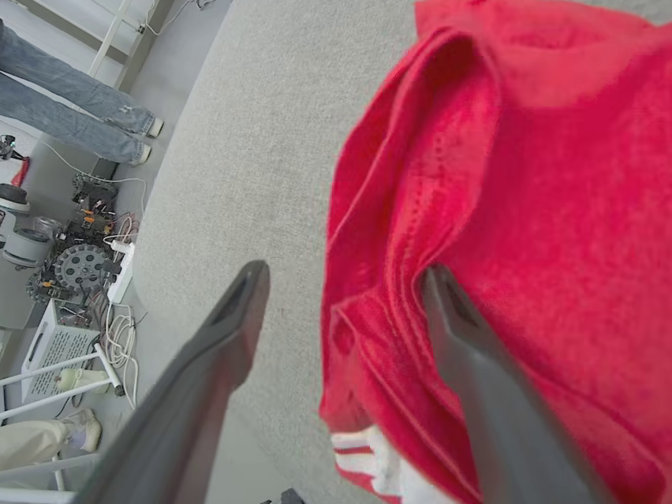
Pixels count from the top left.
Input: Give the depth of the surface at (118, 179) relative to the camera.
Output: 75.6 inches
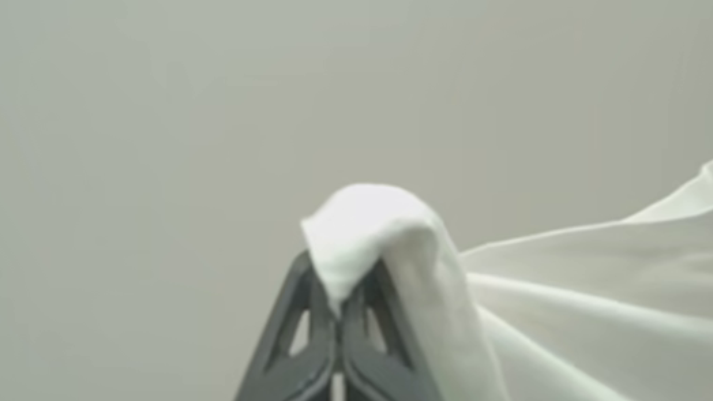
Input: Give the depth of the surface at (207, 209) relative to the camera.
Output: 16.1 inches
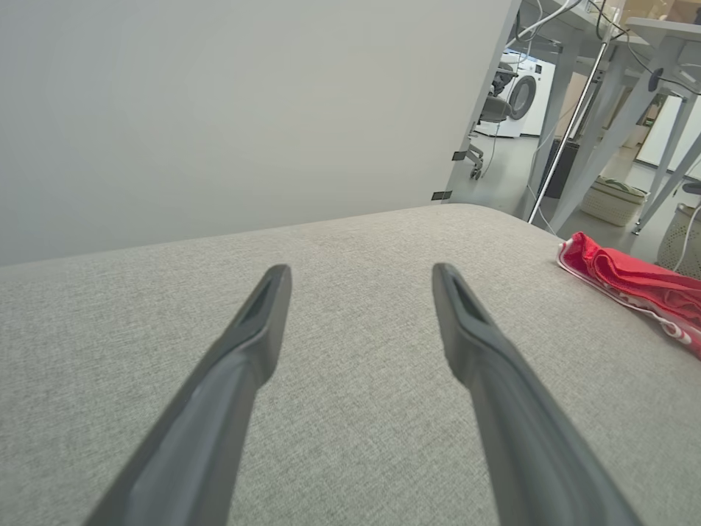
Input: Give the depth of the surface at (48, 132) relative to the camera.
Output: 15.1 inches
